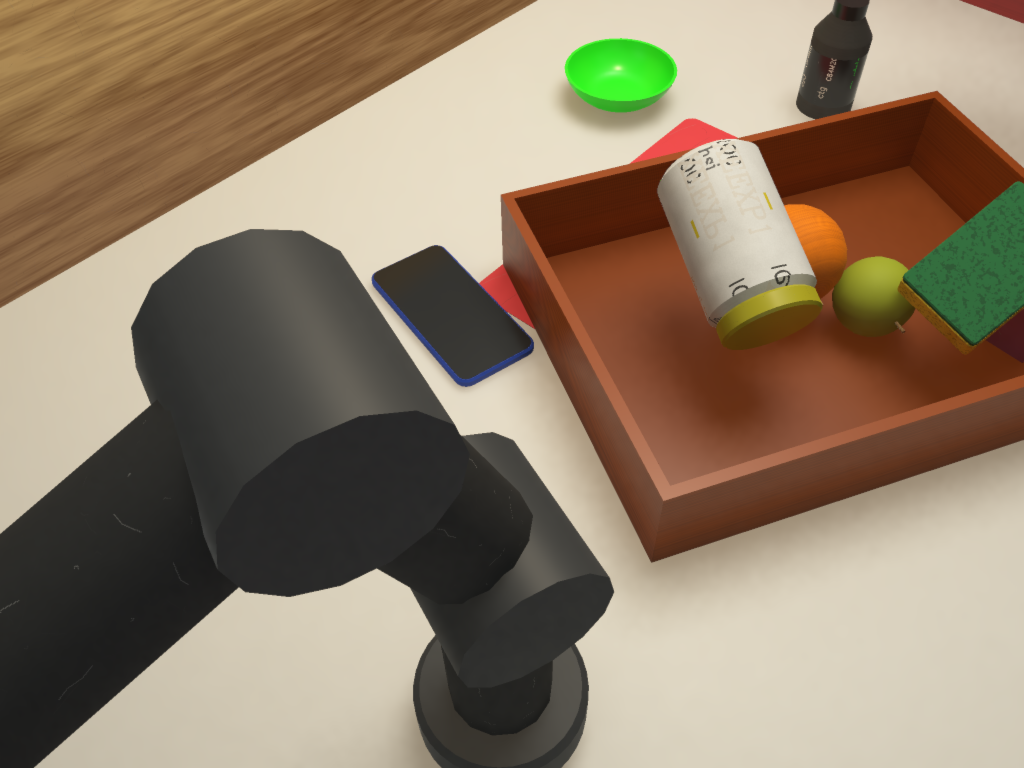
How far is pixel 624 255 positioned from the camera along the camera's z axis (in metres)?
0.796

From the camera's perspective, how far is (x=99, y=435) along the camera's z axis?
2.261 feet

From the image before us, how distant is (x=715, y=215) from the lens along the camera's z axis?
0.631 metres

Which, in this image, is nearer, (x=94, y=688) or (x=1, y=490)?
(x=94, y=688)

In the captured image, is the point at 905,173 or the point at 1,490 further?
the point at 905,173

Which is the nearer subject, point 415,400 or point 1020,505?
point 415,400

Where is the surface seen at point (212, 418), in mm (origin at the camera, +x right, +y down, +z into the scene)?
(-78, 9, 247)

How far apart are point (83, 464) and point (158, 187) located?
78.3cm

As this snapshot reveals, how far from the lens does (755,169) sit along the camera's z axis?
642mm

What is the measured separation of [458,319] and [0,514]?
1.161 feet

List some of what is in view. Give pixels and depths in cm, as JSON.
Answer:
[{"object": "bottle", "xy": [835, 60], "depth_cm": 86.8}, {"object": "sponge", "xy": [973, 274], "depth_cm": 64.8}]

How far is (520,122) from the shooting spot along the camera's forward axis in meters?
0.924

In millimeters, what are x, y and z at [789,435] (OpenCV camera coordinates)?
(199, 37, 674)

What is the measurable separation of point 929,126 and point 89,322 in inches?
28.83

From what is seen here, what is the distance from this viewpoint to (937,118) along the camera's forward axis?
81.3 centimetres

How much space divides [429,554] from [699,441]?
38.0cm

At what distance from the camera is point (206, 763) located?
0.539 metres

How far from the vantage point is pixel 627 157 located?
34.89 inches
